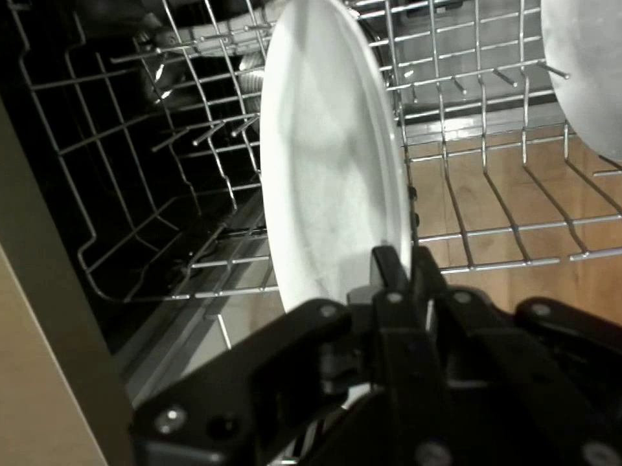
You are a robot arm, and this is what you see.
Input: Has the surface at 420,351 got more than 20cm of space between it and the camera? True or false?
Output: false
Input: Does the surface at 409,65 lie beyond 40cm of the camera? True or false?
Output: true
Input: distance camera the surface at 74,321
Round it.
Output: 30cm
Input: So how far away from us is the surface at 28,206 in this picture? Round it.
Output: 27cm
Input: distance from the surface at 74,321 to the surface at 330,122? Round it.
Output: 20cm
Input: the surface at 299,146 further from lens than the surface at 523,202
True or false?
Output: false
Input: What's the distance from my viewpoint to the surface at 330,122? Round it.
Output: 24cm
Input: Now find how far the surface at 28,206 is from the surface at 523,202. Round it.
Output: 109cm
